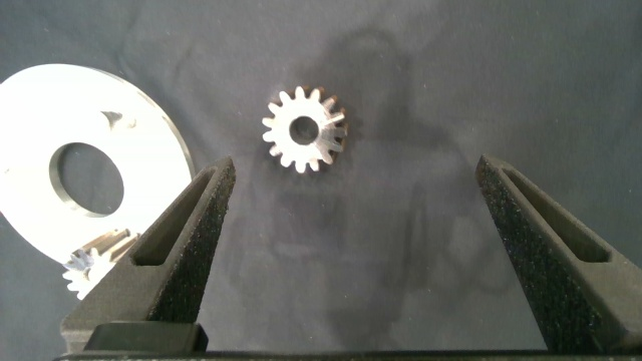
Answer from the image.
**Question:** What is the depth value of the white disc at (131, 191)? [centimetres] A rough figure will do.
**Answer:** approx. 20 centimeters

**Question:** which is nearer, the mat at (482, 81) or the point at (184, 264)
**Answer:** the point at (184, 264)

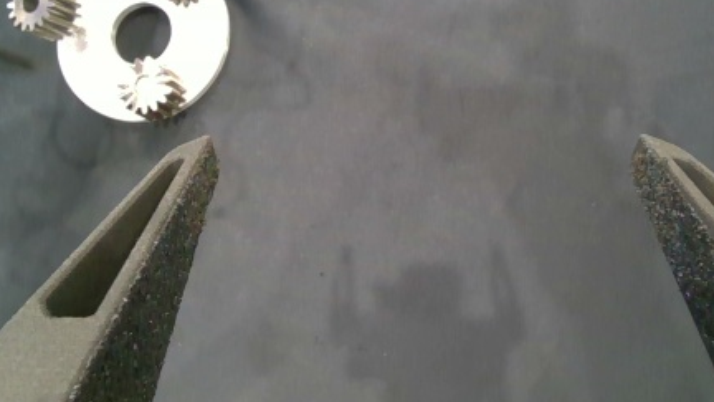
**Question:** What is the depth value of the disc at (210, 37)? [centimetres] A rough figure will do.
**Answer:** approx. 41 centimeters

**Question:** which is nearer, the point at (162, 184) or the point at (577, 15)
**Answer:** the point at (162, 184)

